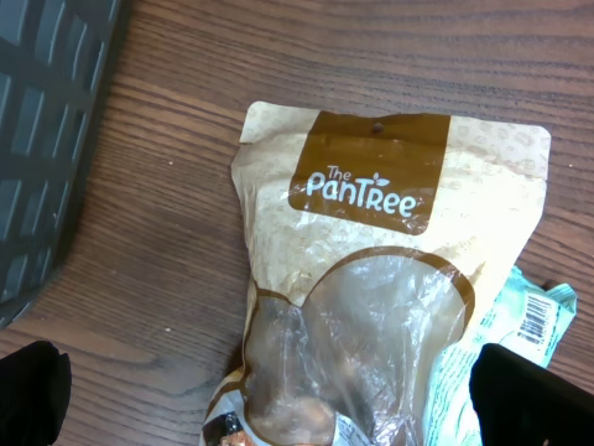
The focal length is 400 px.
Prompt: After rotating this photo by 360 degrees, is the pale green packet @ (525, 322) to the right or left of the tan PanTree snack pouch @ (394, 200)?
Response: Right

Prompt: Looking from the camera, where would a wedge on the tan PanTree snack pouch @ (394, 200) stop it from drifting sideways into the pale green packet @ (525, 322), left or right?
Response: Right

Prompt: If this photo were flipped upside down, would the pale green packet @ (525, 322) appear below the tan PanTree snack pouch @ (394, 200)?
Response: No

